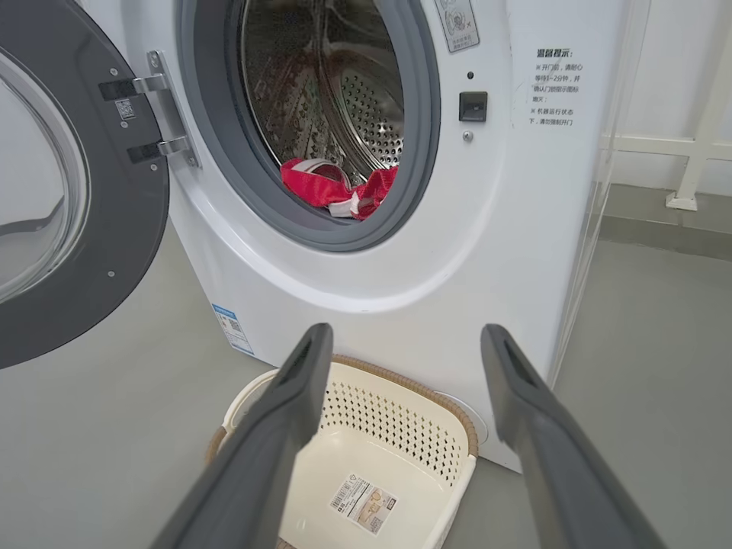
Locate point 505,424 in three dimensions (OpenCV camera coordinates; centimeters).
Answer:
(3.2, 3.5, 8.2)

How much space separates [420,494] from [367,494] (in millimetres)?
77

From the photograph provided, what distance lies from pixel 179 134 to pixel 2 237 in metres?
0.242

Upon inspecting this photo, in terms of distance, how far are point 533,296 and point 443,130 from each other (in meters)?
0.171

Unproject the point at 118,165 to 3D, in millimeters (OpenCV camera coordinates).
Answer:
(-310, -135, 499)

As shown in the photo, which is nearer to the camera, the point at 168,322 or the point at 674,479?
the point at 674,479

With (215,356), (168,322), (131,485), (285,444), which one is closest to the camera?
(285,444)

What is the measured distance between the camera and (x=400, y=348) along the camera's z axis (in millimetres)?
487

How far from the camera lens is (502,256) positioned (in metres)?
0.338

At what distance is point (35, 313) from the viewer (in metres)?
0.485

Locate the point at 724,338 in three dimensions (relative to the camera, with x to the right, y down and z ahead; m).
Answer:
(0.710, 0.125, 0.669)

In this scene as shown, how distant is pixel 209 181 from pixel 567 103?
485 millimetres

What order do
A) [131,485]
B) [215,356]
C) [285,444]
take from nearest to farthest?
[285,444] < [131,485] < [215,356]

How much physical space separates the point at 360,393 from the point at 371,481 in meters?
0.131

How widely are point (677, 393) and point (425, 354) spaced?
0.488 meters

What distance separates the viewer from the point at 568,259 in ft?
1.003

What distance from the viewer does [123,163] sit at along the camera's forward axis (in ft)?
1.648

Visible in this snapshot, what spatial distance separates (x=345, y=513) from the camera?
19.70 inches

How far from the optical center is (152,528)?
1.667 feet

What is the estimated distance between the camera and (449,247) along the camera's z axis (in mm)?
385

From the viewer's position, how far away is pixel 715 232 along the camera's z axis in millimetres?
879

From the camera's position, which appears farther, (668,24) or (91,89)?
(668,24)
